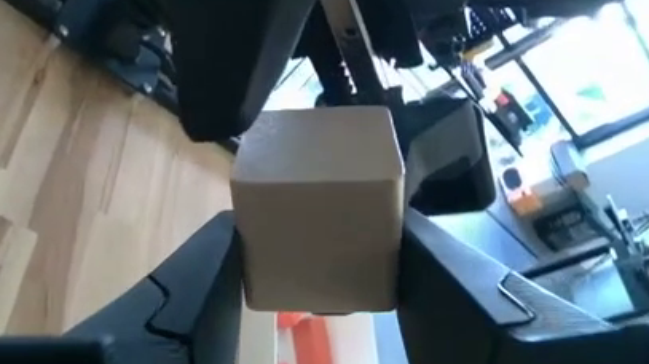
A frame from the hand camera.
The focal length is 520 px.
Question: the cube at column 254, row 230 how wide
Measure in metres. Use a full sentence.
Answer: Edge to edge, the cube at column 254, row 230 spans 0.030 metres.

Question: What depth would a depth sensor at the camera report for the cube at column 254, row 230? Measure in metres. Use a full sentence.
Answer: The cube at column 254, row 230 sits 0.092 metres from the camera.

